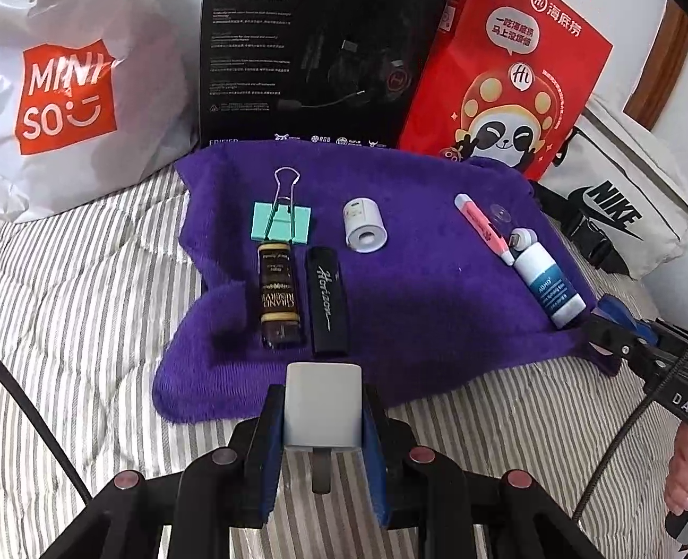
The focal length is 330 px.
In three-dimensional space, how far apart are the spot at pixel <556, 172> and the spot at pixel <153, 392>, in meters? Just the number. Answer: 0.526
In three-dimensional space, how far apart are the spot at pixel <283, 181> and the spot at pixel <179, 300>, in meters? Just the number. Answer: 0.135
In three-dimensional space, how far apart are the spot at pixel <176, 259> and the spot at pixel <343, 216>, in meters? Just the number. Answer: 0.137
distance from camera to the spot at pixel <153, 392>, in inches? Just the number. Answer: 5.8
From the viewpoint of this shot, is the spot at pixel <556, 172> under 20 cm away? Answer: no
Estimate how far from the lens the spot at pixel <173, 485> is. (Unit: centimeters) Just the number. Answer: 6.3
